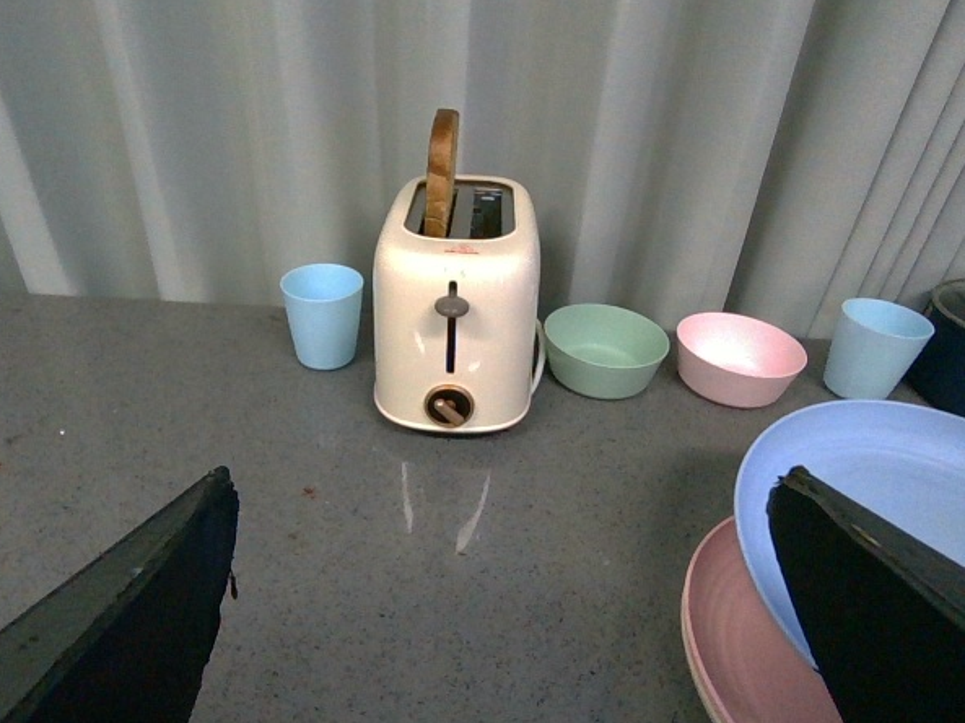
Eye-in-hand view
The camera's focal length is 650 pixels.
To line up with the blue plate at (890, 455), the gripper must shift right.
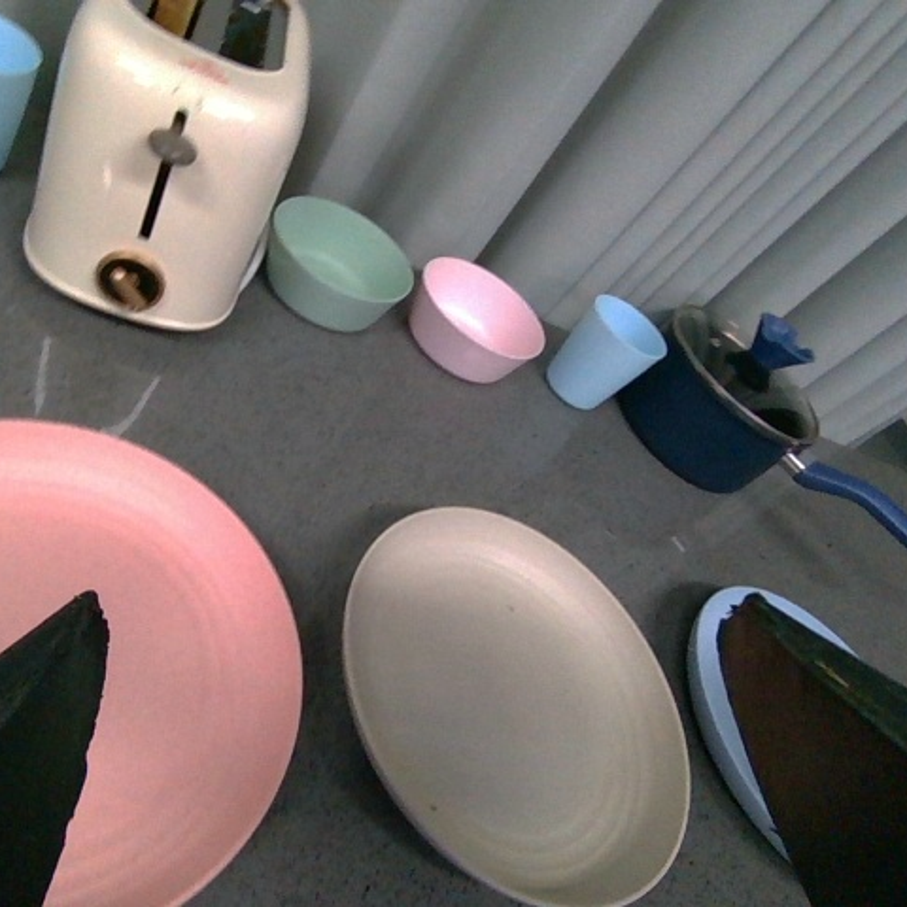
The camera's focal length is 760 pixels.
To line up with the beige plate at (516, 713), the gripper must shift right.
